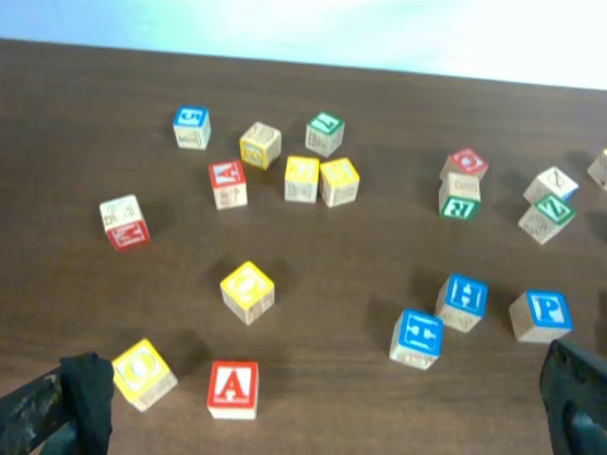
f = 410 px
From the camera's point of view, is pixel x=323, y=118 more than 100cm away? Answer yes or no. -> no
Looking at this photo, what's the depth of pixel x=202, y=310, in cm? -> roughly 33.6cm
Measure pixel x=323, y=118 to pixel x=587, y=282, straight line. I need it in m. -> roughly 0.300m
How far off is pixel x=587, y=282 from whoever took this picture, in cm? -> roughly 36.5cm
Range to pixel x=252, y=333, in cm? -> roughly 32.5cm
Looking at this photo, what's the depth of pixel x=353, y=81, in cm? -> roughly 53.7cm
